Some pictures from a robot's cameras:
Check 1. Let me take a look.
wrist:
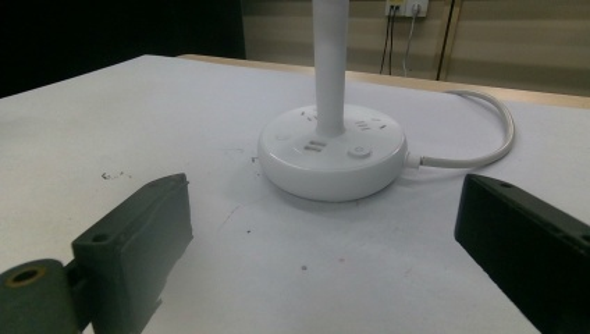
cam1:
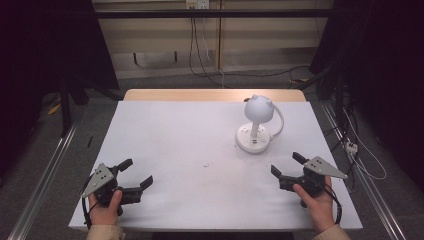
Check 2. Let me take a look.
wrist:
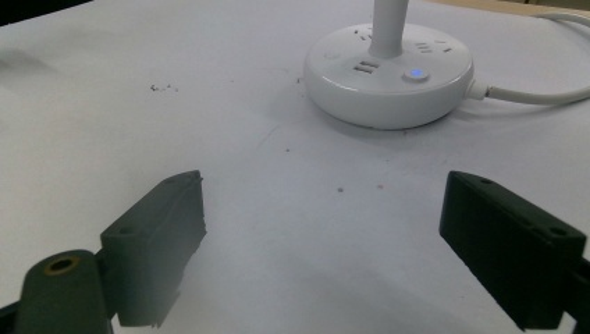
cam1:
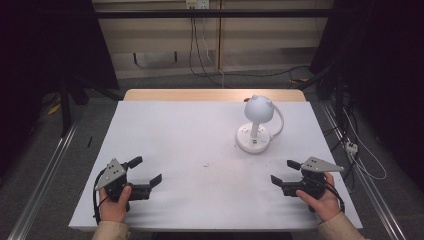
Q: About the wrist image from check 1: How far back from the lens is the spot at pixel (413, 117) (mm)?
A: ~317 mm
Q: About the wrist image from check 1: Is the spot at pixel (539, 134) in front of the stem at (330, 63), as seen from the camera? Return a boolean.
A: false
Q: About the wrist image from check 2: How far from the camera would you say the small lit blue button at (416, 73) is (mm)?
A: ~185 mm
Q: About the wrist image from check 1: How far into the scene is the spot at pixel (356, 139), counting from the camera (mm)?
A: ~225 mm
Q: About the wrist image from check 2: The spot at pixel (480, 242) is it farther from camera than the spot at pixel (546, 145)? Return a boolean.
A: false
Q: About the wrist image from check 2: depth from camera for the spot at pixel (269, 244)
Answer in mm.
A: ~147 mm
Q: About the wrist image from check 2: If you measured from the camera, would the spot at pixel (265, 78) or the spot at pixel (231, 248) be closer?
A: the spot at pixel (231, 248)
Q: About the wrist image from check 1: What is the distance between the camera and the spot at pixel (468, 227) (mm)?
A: ~88 mm
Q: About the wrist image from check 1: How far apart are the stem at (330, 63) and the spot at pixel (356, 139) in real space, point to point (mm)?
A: ~59 mm
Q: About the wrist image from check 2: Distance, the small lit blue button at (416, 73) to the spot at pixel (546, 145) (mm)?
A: ~86 mm
